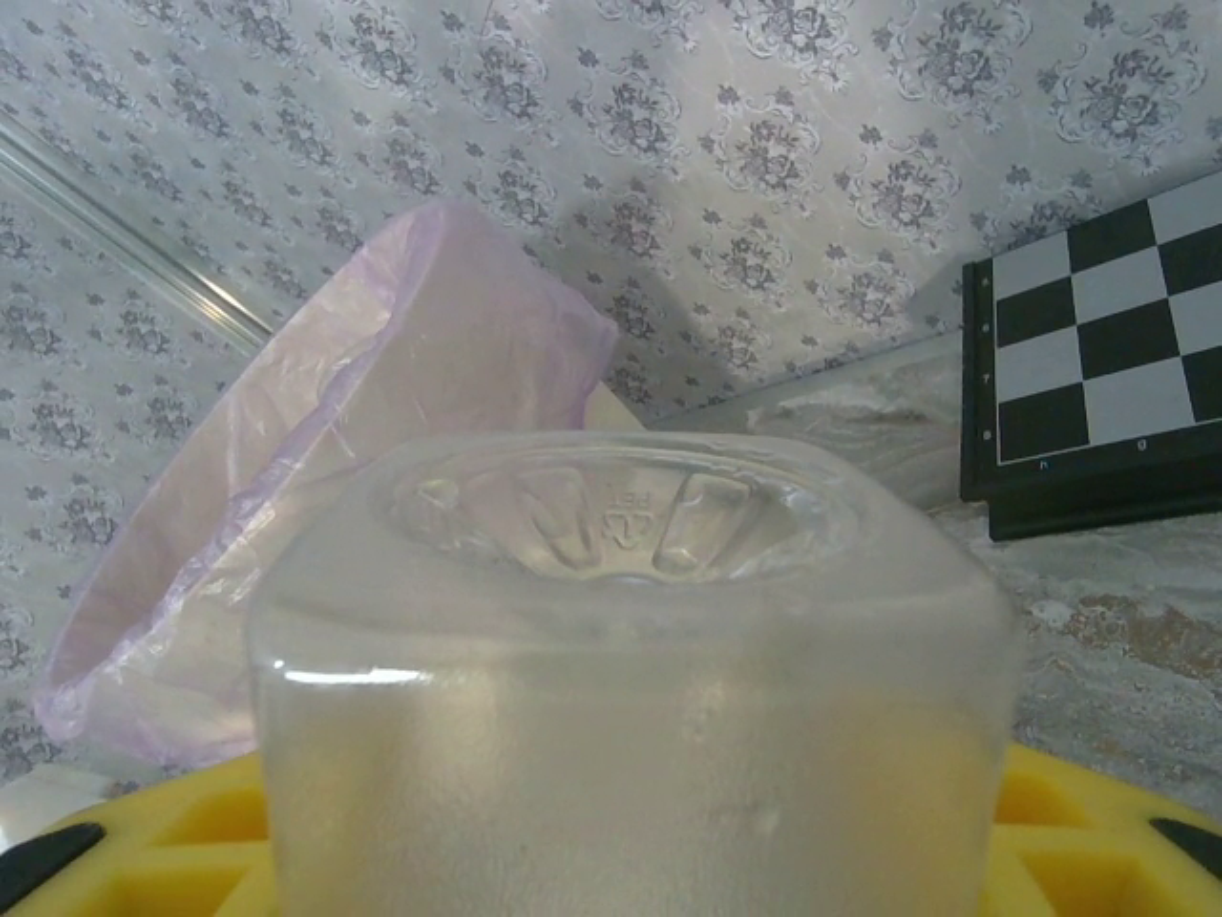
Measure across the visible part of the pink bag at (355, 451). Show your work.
True size: about 24.4 cm
Endpoints: (68, 739), (537, 270)
Apparent size = sqrt((537 - 68)^2 + (739 - 270)^2) = 663 px
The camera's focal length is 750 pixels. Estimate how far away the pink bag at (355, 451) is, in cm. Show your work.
Distance from the camera = focal length * true size / apparent size = 750 * 24.4 / 663 = 27.6 cm
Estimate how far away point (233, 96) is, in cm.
54.8
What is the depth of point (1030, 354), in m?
0.39
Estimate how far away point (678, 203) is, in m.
0.51
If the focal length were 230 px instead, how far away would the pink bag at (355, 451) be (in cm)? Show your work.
Distance from the camera = focal length * true size / apparent size = 230 * 24.4 / 663 = 8.5 cm
